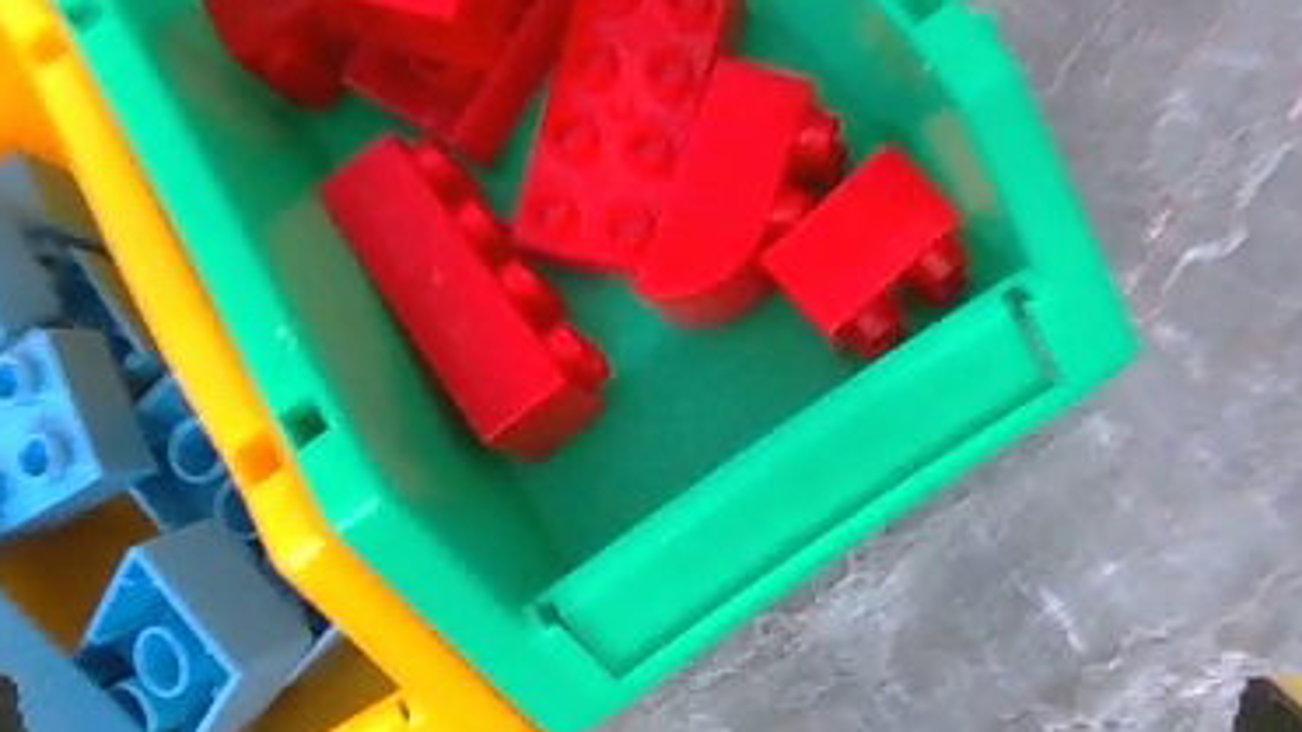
Input: If the arm's fingers were set just wide enough for the light blue brick at (26, 439), would they be too wide for the green container at (841, 457)?
Output: no
Input: Leave the leftmost of the two items and take the other. Which one gets taken, the light blue brick at (26, 439) or the red lego at (484, 323)?
Output: the red lego
Input: Does the green container at (841, 457) need a smaller clear spot on the shelf than the red lego at (484, 323) before the robot sets it down?
Output: no
Input: Someone behind the camera has a finger on the light blue brick at (26, 439). Should I tell them to slide it right or left to reach the red lego at (484, 323)?
Output: right
Input: Trimming the image from the top edge downward, which of the red lego at (484, 323) or the light blue brick at (26, 439) stays visible longer?
Output: the light blue brick
Input: Treating the image as a 2D array with row 0 at the bottom, is the light blue brick at (26, 439) in a higher-numbered row than the red lego at (484, 323)?
Output: no
